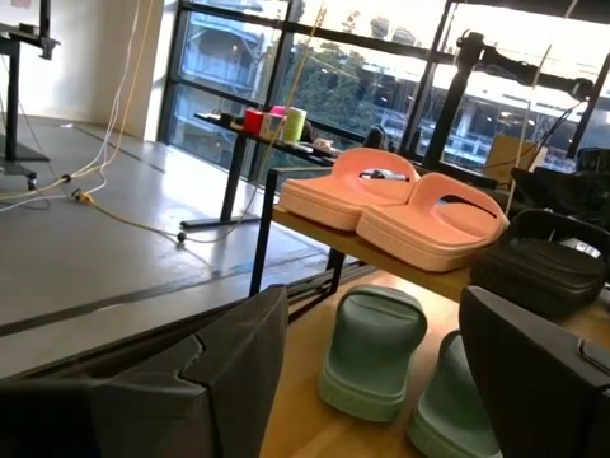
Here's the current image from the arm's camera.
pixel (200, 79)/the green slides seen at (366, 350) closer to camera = green slides seen at (366, 350)
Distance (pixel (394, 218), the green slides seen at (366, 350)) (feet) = 0.5
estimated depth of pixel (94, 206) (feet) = 9.9
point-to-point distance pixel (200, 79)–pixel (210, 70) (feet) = 0.6
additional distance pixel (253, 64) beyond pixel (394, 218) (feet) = 14.0
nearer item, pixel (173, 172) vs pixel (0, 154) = pixel (0, 154)
